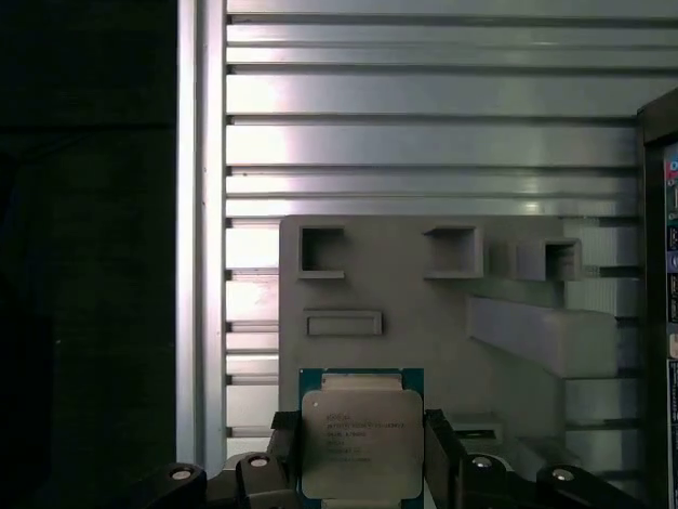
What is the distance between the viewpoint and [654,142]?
319mm

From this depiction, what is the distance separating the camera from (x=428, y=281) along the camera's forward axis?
12.84 inches

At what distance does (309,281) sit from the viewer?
32.4cm

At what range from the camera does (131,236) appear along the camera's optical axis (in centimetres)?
115.0

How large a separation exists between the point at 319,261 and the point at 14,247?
1188mm

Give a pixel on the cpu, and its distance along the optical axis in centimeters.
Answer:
(361, 444), 14.9 centimeters

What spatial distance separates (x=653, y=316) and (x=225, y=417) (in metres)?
0.333

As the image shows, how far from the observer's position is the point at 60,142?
45.30 inches

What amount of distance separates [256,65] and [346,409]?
28.2 cm

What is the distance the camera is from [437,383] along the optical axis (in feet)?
1.062

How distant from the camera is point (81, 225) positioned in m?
1.147

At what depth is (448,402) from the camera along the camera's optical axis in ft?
1.061

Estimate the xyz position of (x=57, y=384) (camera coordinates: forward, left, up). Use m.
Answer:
(1.125, 0.752, -0.349)

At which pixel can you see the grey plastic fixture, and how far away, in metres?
(424, 310), 0.325 metres

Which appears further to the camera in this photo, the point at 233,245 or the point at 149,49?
the point at 149,49

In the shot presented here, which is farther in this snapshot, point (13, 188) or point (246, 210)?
point (13, 188)

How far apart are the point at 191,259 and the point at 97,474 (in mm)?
1117

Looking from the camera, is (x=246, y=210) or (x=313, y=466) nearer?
(x=313, y=466)

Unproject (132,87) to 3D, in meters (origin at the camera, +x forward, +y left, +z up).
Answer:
(1.159, 0.562, 0.455)
